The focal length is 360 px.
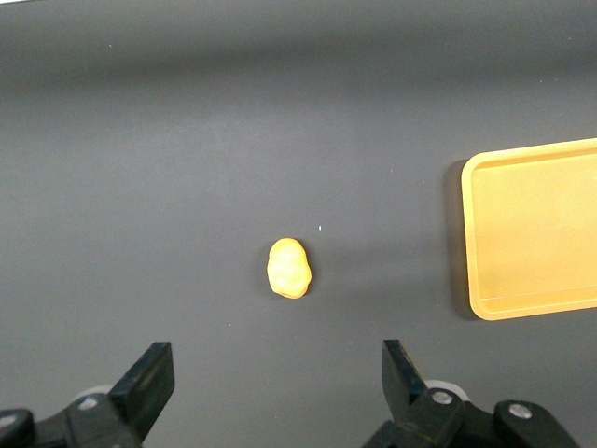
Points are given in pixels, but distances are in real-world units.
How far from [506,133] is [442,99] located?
0.115 metres

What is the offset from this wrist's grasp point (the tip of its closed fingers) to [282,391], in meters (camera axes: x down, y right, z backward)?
(0.216, -0.022, -0.449)

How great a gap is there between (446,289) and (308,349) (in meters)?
0.249

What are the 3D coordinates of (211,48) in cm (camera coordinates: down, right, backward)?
(-27.3, -13.7, -54.4)

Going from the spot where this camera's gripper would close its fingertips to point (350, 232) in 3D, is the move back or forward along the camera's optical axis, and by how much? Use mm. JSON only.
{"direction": "forward", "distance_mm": 416}

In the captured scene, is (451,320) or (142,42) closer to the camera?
(142,42)

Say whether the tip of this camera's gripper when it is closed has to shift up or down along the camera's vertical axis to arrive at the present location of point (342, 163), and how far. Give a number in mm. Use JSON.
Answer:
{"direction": "up", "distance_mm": 163}

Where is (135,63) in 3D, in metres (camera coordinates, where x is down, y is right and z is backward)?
(-0.250, -0.252, -0.546)

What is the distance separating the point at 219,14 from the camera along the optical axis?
0.538 metres

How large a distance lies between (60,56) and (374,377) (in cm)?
71.3

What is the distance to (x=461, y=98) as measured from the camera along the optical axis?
0.555 m

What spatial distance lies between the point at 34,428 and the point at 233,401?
569 mm

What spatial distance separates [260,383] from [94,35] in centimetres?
60.8

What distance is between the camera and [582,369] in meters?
0.610

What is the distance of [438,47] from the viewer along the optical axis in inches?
21.48

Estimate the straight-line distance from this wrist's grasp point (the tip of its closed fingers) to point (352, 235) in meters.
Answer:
0.430

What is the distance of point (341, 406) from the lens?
0.617 m

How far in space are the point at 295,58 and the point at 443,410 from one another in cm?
54.5

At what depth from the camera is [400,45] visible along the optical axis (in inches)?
21.47

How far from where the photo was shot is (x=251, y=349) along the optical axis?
60.4 cm

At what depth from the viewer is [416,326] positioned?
0.600 m

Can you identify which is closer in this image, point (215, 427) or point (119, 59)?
point (119, 59)

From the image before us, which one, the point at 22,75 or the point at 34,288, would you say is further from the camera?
the point at 34,288

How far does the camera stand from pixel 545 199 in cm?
57.0

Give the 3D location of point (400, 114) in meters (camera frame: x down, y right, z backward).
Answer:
(-0.176, 0.153, -0.558)
